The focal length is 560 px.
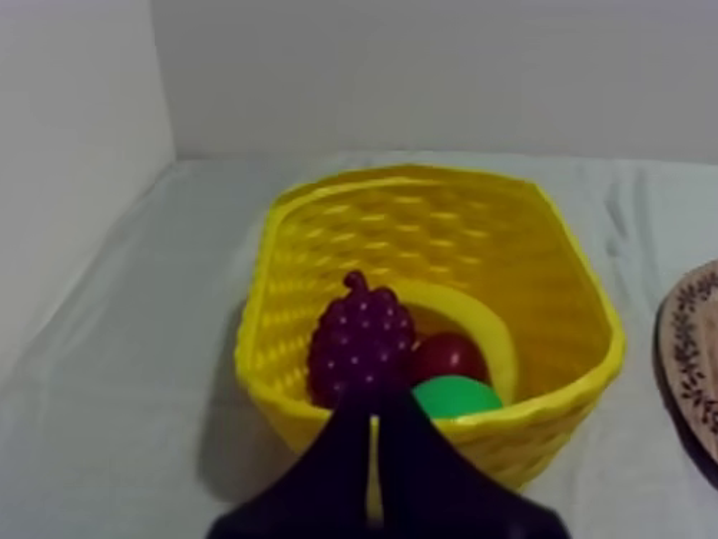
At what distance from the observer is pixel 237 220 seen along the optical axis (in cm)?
59.9

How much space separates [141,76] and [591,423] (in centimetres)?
64.3

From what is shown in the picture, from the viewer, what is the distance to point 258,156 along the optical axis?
74.0 centimetres

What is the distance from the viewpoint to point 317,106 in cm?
69.9

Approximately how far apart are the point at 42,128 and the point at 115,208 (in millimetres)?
161

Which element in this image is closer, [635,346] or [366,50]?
[635,346]

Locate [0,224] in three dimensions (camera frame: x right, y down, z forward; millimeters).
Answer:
(-320, -41, 419)

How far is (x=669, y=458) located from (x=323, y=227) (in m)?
0.288

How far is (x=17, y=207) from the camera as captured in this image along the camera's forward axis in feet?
1.449

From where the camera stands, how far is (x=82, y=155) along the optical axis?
54.2 cm

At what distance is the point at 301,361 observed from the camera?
347 mm

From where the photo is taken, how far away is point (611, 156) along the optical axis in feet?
2.144

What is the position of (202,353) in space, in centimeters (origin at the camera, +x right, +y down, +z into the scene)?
(-12.5, 6.7, 42.9)

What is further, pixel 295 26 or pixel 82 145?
pixel 295 26

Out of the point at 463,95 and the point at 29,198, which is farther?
the point at 463,95

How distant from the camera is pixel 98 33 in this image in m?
0.546

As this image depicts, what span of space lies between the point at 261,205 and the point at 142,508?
14.99 inches

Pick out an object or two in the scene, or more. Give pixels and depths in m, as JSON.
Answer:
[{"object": "small red fruit", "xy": [452, 357], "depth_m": 0.328}, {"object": "banana", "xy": [489, 323], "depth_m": 0.379}, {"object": "round green fruit", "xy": [459, 397], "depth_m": 0.280}, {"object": "pale wall", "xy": [7, 215], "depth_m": 0.429}]
